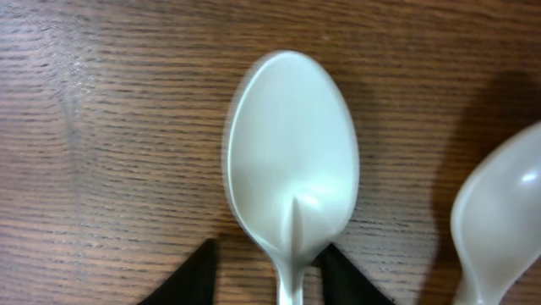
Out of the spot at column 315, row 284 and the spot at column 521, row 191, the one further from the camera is the spot at column 315, row 284.
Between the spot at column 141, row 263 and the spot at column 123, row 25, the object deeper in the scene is the spot at column 141, row 263.
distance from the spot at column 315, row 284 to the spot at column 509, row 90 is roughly 0.089 m
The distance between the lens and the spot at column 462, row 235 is 0.084 m.
